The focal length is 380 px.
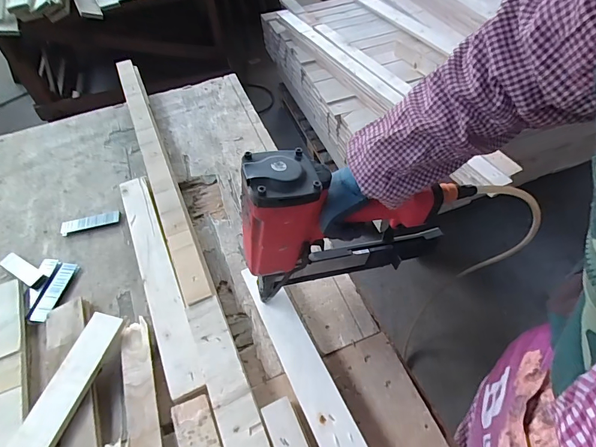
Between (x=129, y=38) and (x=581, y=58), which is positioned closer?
(x=581, y=58)

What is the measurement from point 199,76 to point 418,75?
1.042 metres

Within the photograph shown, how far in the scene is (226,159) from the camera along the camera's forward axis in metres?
0.800

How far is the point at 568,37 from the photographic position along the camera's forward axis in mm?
248

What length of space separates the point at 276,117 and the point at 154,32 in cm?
64.0

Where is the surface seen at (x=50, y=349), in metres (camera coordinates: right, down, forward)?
(-0.363, 0.184, 0.558)

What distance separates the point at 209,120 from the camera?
886 mm

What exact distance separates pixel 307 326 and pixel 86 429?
0.312m

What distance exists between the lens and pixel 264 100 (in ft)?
6.446

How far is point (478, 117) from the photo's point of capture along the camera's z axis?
13.33 inches

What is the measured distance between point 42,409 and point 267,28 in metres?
1.601

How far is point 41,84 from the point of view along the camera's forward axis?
1664mm

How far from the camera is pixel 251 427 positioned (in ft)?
1.508

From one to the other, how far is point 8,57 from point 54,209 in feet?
4.269

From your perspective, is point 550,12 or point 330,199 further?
point 330,199

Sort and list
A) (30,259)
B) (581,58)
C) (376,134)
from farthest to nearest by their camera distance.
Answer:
1. (30,259)
2. (376,134)
3. (581,58)

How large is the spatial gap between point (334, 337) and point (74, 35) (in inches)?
65.09

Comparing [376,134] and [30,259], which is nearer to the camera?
[376,134]

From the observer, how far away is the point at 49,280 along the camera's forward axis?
633 mm

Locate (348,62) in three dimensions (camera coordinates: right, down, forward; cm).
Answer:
(17.1, -54.4, 128.8)

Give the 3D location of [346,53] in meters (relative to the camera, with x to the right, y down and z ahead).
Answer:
(0.171, -0.598, 1.335)

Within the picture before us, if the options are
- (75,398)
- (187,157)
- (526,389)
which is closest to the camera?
(526,389)

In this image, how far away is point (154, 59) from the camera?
1644 mm
